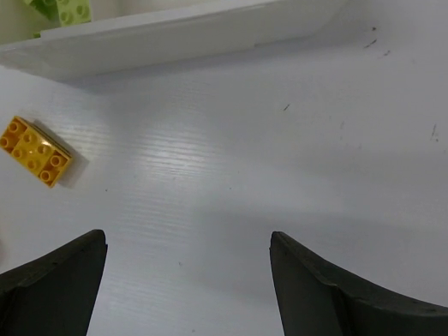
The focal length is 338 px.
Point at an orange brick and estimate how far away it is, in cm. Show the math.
Pixel: (35, 152)
Edges: (7, 128), (63, 173)
Size in the image = √((63 − 7)² + (173 − 128)²) = 72 px
True size ≈ 6.2 cm
Distance = focal length × true size ÷ size in the image = 338 × 6.2 ÷ 72 = 29.1 cm
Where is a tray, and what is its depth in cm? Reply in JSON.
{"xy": [174, 31], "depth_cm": 21.2}
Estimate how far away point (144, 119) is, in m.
0.291
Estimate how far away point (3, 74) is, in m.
0.304
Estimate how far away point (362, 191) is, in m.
0.272
